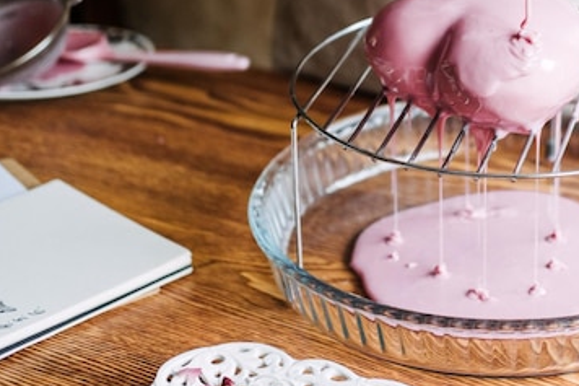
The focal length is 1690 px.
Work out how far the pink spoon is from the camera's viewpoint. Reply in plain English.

The distance between the lens and the pink spoon is 1.220 meters.

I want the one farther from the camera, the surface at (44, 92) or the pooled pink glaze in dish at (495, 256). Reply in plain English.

Comparing how far the surface at (44, 92) and the pooled pink glaze in dish at (495, 256) are from the camera, the farther is the surface at (44, 92).

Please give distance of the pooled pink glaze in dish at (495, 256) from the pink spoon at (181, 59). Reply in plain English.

Between the pooled pink glaze in dish at (495, 256) and the pink spoon at (181, 59), the distance is 0.355 meters.

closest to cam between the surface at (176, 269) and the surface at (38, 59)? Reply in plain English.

Comparing the surface at (176, 269) and the surface at (38, 59), the smaller distance from the camera belongs to the surface at (176, 269).

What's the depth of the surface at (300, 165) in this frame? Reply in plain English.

From the viewpoint of this photo, the surface at (300, 165) is 1.056 meters away.

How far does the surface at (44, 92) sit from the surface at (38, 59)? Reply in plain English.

The surface at (38, 59) and the surface at (44, 92) sit about 0.023 meters from each other.

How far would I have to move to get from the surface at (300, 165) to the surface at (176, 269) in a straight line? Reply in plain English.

Between the surface at (300, 165) and the surface at (176, 269), the distance is 0.122 meters.

